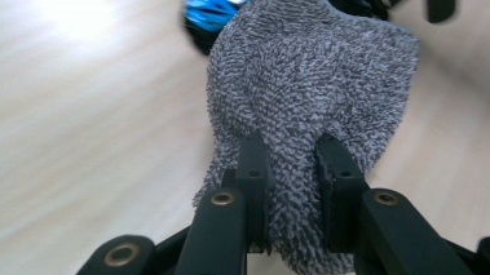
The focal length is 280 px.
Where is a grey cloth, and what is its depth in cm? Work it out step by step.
Location: (312, 67)
Endpoints: (209, 98), (381, 153)
Span in the image = sqrt((381 - 209)^2 + (153 - 98)^2) = 181 px
Physical span ≈ 7.2 cm
Depth = focal length * physical span / span in the image = 280 * 7.2 / 181 = 11.1 cm
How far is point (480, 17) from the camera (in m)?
0.30
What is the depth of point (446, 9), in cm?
21.8
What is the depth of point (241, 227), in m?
0.06
